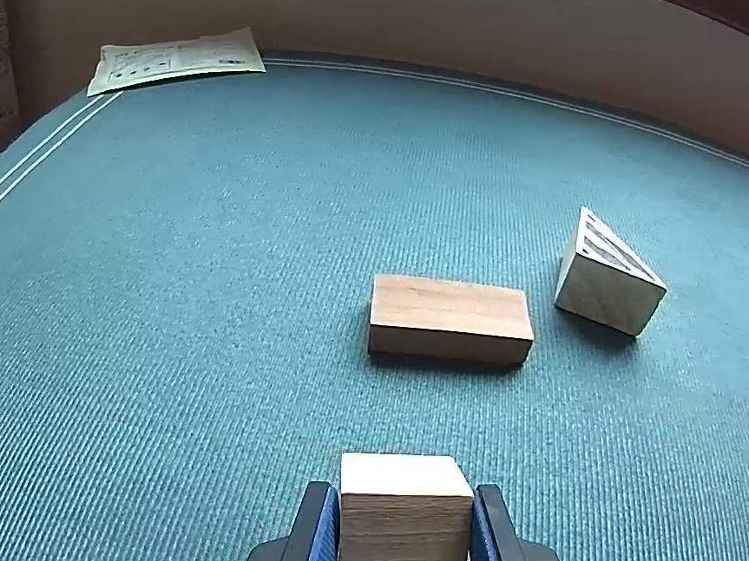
If the image were displayed upside down on a monitor, which of the brown block at x=415, y=316 or the small pale wooden cube at x=405, y=508 would a viewer see further up the screen? The small pale wooden cube.
If you cropped rows off the bottom of the photo one at a time, which of the small pale wooden cube at x=405, y=508 or the brown block at x=415, y=316 would disappear first? The small pale wooden cube.
